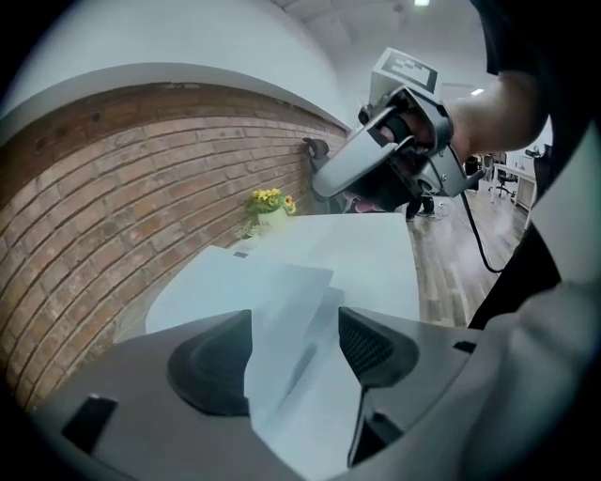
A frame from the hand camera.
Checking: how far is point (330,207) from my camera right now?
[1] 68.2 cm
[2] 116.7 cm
2
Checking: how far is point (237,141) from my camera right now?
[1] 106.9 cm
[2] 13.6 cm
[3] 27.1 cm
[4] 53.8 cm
4
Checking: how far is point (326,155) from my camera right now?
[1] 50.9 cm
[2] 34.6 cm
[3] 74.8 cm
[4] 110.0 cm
4
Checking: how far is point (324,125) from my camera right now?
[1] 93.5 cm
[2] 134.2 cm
2
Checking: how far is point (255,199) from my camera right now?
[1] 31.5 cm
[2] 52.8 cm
2
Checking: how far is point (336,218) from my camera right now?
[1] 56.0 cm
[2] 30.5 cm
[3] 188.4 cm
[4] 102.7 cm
1
